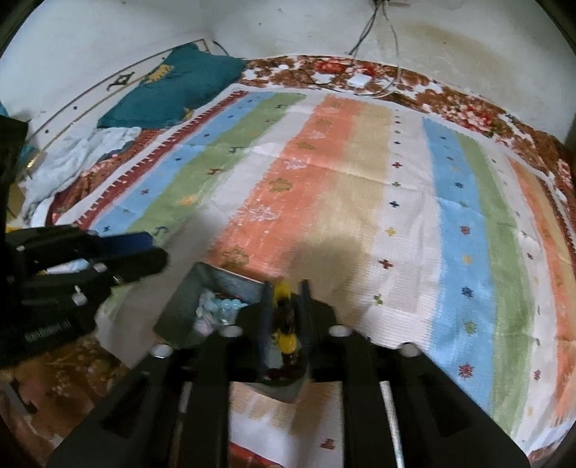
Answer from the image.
Of the surface at x=163, y=218 and the surface at x=412, y=132, the shallower in depth is the surface at x=163, y=218.
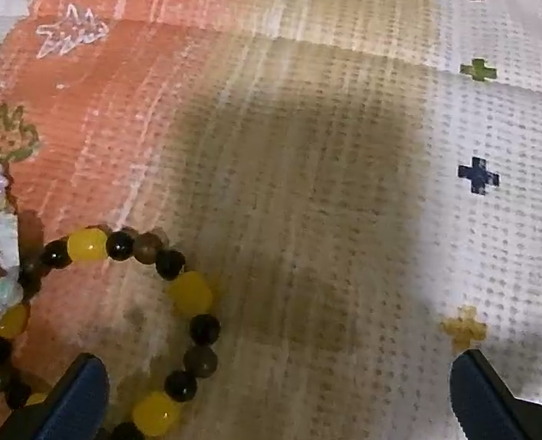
Of the surface at x=181, y=14 and the surface at x=173, y=189, the shallower in depth is the surface at x=173, y=189.
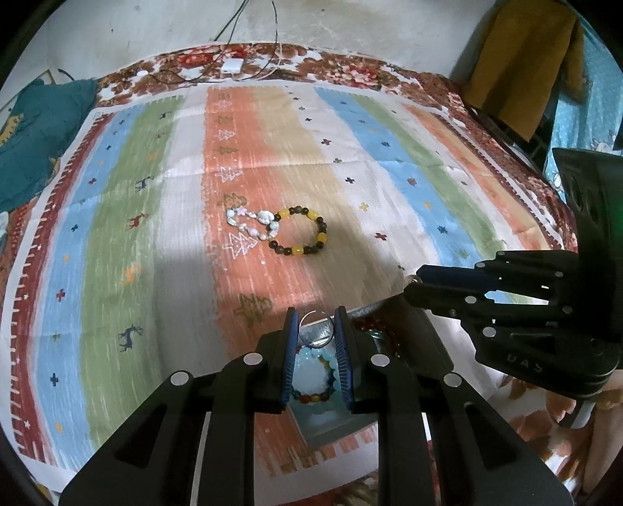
Of the surface at x=308, y=342 and the surface at x=314, y=93, the shallower in depth is the surface at x=308, y=342.
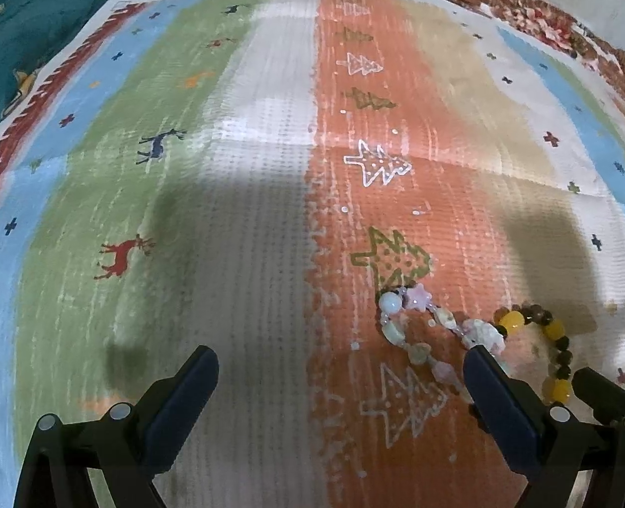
Of the surface at x=249, y=435 and the surface at x=459, y=71, the shallower in depth is the surface at x=249, y=435.
